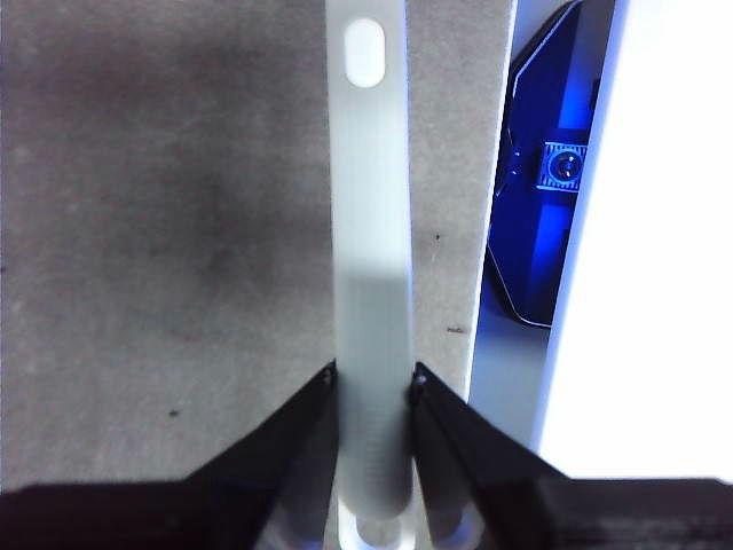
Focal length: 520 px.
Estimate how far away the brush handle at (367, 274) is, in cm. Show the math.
Actual size ≈ 1.7 cm
Endpoints: (333, 275), (411, 274)
Size in the image = √((411 − 333)² + (275 − 274)²) = 78 px
Distance = focal length × actual size / size in the image = 520 × 1.7 / 78 = 11.3 cm
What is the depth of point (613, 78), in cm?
23.2
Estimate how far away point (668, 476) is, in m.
0.256
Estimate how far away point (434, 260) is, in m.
0.254
